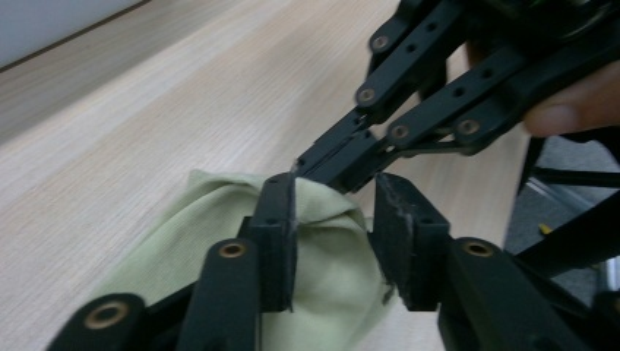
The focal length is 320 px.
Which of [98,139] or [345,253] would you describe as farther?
[98,139]

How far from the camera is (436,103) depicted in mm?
113

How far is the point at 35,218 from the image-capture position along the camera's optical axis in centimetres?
11.9

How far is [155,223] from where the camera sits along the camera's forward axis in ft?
0.42

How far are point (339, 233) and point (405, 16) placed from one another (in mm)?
89

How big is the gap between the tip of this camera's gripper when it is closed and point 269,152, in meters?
0.06

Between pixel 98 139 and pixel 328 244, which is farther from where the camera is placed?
pixel 98 139

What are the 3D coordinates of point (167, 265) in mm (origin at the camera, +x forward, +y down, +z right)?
(100, 28, -45)

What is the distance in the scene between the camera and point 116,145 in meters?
0.14

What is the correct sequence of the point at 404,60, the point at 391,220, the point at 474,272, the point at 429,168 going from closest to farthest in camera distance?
the point at 474,272, the point at 391,220, the point at 404,60, the point at 429,168

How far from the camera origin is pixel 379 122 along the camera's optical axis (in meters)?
0.13

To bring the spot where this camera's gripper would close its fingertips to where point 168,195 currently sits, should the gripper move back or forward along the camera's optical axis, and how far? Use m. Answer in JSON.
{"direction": "forward", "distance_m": 0.024}

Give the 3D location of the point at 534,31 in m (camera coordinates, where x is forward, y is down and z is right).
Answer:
(0.099, -0.045, 0.070)

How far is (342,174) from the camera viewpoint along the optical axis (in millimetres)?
124

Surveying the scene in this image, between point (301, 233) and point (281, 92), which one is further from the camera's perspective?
point (281, 92)

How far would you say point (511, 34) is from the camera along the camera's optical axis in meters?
0.11

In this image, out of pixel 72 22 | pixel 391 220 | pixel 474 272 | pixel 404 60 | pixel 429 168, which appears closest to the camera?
pixel 474 272

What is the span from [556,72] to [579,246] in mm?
385

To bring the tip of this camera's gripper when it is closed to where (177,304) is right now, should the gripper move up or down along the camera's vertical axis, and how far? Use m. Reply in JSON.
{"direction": "down", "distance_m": 0.019}

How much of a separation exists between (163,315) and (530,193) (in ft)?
4.02

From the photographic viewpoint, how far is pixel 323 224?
97 mm

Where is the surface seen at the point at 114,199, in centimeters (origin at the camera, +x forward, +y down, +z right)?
(13.0, 1.0, -8.1)

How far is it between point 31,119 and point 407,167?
7.19 inches

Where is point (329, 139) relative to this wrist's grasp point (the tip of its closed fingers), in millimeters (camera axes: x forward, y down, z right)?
(16, -22, -2)

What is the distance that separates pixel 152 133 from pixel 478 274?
143 mm

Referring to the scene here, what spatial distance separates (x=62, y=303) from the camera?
110mm
